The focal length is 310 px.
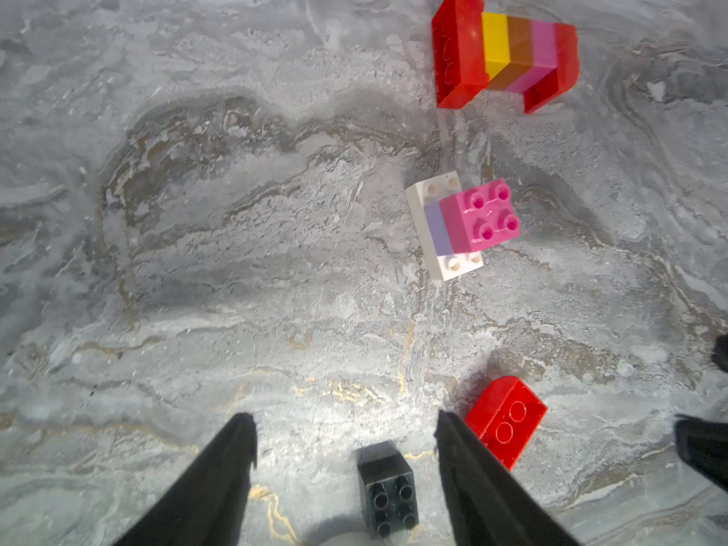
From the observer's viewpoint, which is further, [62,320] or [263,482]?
[263,482]

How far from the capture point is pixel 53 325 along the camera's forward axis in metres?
0.16

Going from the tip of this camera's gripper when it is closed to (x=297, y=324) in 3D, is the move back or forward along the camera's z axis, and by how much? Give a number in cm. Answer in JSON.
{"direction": "forward", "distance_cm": 10.0}

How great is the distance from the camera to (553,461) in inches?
9.87

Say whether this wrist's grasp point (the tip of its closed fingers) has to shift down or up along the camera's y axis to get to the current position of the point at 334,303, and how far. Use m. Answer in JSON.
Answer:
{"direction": "up", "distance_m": 0.028}

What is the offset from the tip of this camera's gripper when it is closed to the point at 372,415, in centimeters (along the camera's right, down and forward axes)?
(1.1, 4.4, 11.5)

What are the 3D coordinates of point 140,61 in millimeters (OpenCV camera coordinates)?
(-135, -119, 171)

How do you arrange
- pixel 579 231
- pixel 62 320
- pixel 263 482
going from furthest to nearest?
1. pixel 579 231
2. pixel 263 482
3. pixel 62 320

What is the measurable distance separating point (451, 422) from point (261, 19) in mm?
239

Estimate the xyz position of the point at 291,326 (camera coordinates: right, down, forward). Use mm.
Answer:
(-47, 31, 196)

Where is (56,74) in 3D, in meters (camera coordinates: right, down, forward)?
(-0.176, -0.106, 0.159)

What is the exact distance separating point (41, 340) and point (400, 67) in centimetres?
27.5

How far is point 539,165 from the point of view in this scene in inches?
9.79

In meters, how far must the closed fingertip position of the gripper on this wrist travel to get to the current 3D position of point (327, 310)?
0.11

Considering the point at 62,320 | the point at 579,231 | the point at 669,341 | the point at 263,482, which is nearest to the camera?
the point at 62,320

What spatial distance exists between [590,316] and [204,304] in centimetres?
29.2

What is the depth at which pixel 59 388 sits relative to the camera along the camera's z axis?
0.16m

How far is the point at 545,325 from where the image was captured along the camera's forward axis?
9.81 inches

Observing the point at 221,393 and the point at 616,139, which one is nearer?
the point at 221,393

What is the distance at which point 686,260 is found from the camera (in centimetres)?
29.0

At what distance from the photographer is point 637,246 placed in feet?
0.90

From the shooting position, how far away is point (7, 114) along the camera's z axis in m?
0.15

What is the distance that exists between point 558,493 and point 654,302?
17.1 centimetres

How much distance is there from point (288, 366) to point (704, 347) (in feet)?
1.20

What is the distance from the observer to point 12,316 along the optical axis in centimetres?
15.5

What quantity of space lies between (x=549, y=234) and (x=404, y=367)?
15.3 centimetres

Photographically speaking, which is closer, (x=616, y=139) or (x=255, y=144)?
(x=255, y=144)
